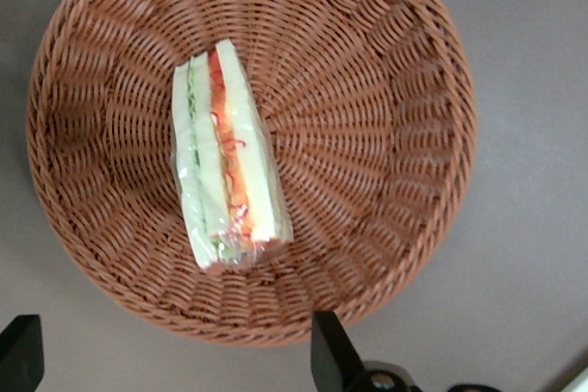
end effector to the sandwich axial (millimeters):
106
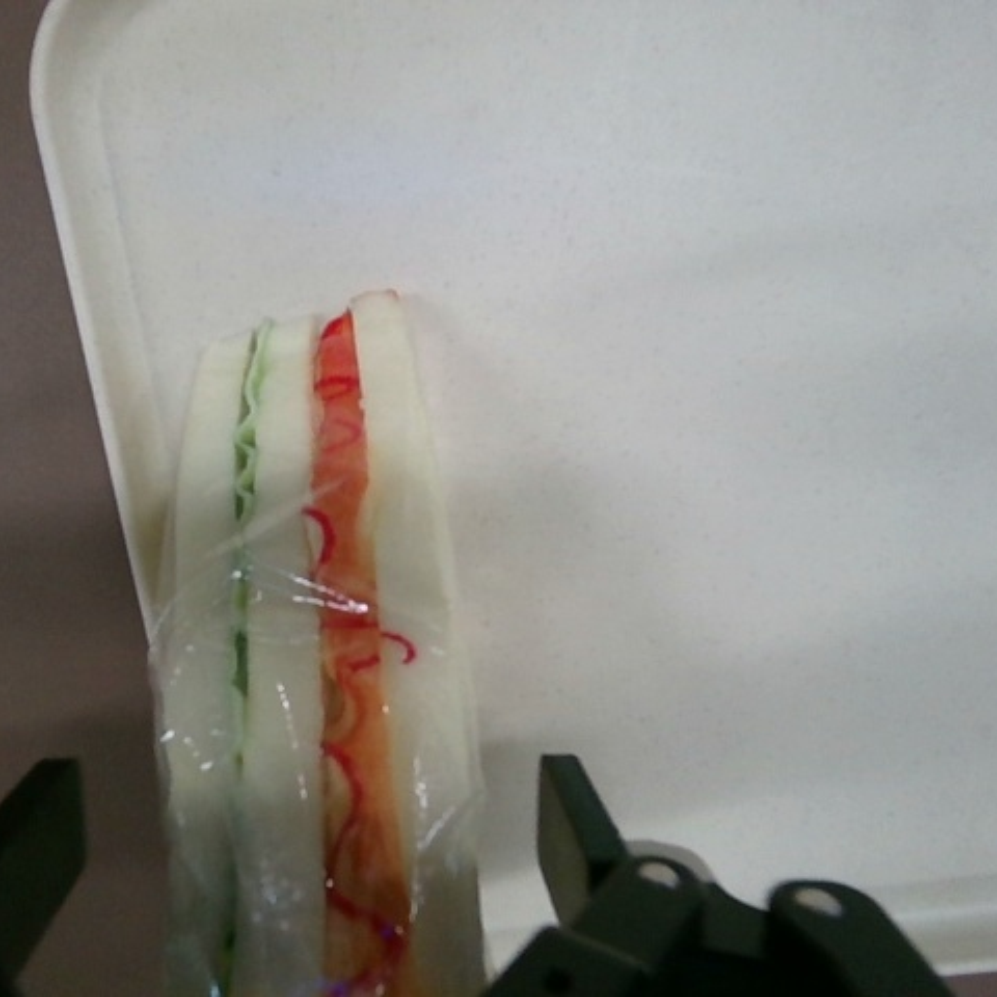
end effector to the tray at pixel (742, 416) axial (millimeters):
38
